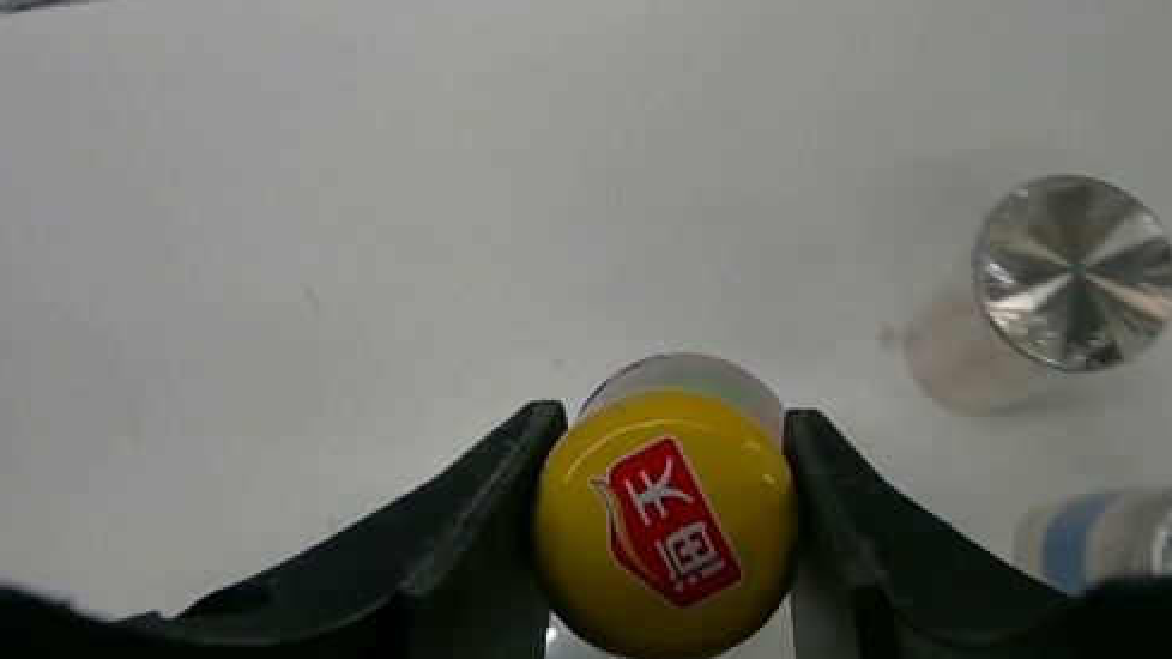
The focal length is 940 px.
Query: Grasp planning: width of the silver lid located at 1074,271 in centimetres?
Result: 6.6 cm
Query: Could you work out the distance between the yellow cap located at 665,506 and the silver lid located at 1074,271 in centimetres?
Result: 24.5 cm
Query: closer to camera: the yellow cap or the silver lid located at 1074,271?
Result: The yellow cap
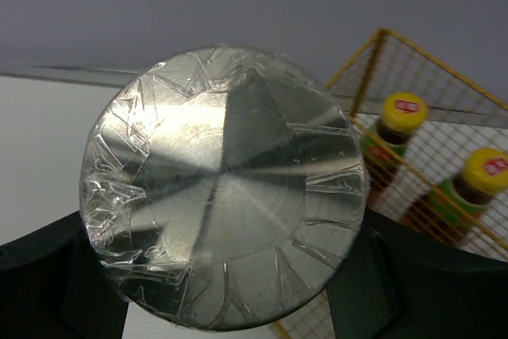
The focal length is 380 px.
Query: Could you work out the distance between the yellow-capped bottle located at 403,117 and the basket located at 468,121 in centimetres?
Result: 32.5 cm
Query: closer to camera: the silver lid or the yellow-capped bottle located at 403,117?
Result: The silver lid
